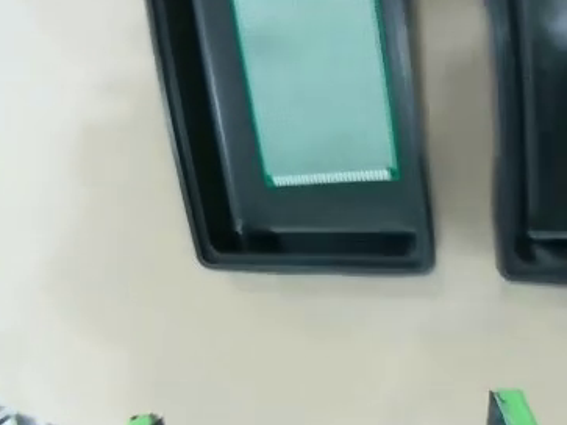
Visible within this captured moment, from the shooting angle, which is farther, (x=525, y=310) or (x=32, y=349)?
(x=32, y=349)

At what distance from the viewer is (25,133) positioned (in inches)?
16.06

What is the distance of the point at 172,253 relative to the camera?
37.7 centimetres

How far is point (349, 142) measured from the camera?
0.292 m

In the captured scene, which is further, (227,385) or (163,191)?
(227,385)

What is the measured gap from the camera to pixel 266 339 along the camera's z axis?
0.366m

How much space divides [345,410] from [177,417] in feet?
0.525

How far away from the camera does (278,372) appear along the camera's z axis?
0.371m

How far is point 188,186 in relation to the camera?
0.313m

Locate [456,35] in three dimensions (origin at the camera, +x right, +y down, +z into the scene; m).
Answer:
(0.079, -0.085, 0.249)

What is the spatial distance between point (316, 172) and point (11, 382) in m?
0.457

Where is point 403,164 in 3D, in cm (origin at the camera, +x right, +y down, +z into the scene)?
(6.0, -2.5, 28.1)

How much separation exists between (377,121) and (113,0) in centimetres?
18.5

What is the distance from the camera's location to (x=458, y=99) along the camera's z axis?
0.259 metres

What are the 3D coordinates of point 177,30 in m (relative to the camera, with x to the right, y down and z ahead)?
(-0.058, -0.098, 0.291)

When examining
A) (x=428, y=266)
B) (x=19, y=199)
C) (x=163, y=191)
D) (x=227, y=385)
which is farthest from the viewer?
(x=19, y=199)

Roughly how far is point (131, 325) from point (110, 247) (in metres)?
0.065

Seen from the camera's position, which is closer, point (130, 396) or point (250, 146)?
point (250, 146)

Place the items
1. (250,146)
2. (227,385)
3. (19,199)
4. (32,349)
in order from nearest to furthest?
(250,146) < (227,385) < (19,199) < (32,349)

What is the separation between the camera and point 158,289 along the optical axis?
0.395 meters

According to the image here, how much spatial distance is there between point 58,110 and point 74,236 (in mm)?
98

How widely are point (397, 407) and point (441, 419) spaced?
29 millimetres

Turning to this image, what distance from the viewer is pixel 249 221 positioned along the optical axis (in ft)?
1.099
